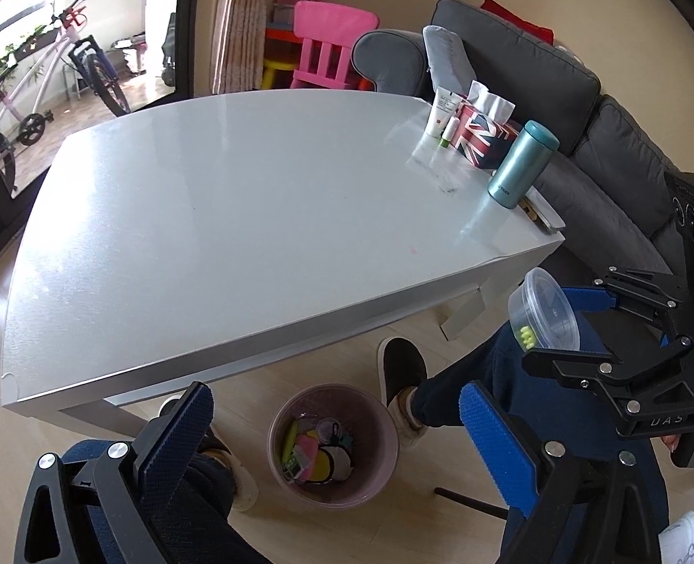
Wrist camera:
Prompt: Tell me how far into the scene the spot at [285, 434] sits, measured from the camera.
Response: 0.541 m

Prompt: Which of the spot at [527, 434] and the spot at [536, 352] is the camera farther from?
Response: The spot at [536, 352]

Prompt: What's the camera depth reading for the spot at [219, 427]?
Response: 0.561 m

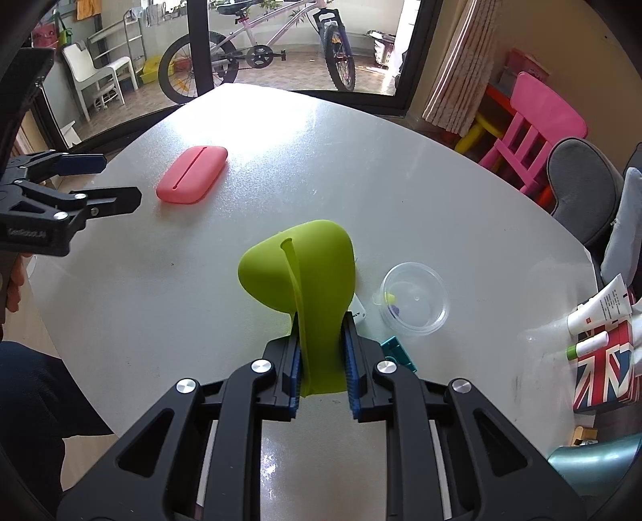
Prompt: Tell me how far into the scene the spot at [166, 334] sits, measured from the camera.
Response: 0.169 m

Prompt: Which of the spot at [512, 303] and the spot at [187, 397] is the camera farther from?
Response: The spot at [512, 303]

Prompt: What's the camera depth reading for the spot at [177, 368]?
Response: 0.157 m

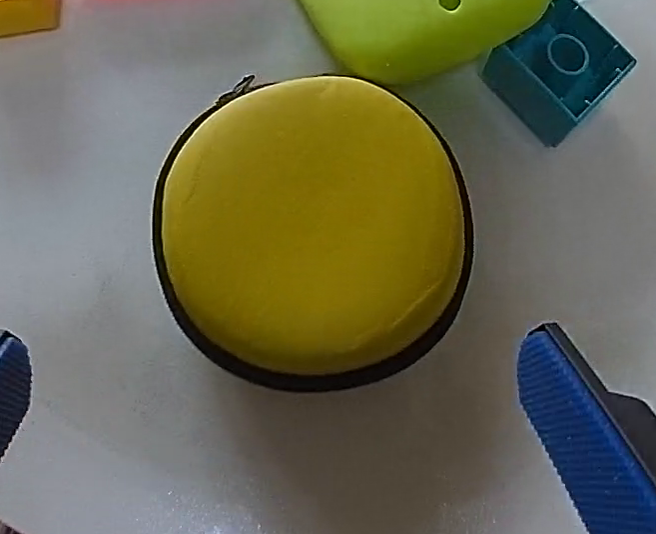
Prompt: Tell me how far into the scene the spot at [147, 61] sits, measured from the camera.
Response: 0.176 m

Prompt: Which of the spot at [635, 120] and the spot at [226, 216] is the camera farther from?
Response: The spot at [635, 120]

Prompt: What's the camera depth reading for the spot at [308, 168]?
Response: 0.140 m

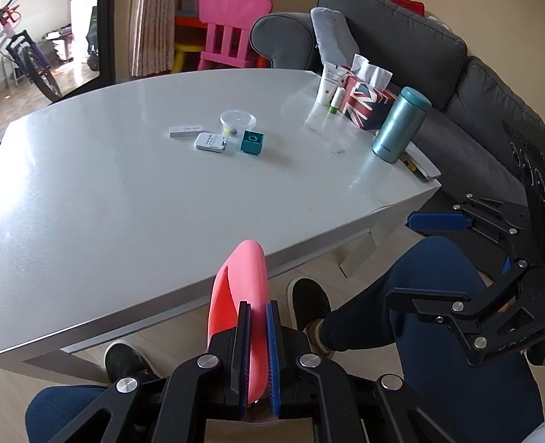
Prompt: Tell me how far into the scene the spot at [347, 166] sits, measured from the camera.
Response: 0.448 m

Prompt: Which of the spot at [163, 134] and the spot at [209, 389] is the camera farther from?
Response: The spot at [163, 134]

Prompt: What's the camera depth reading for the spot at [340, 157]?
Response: 0.460 m

